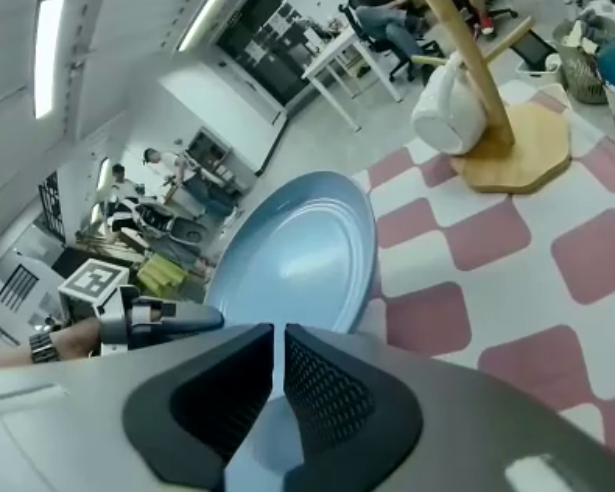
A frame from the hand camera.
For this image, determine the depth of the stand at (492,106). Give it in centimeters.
It's roughly 20.0 centimeters from the lens.

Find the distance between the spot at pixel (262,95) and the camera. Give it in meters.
It's 4.639 meters away.

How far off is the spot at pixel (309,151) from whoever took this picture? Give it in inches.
110.8 inches or so.

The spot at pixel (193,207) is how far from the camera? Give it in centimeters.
Close to 400.8 centimeters.

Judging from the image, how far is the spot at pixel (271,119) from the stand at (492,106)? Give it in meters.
Somewhere around 5.158 meters.

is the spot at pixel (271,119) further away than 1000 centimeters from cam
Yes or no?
No.

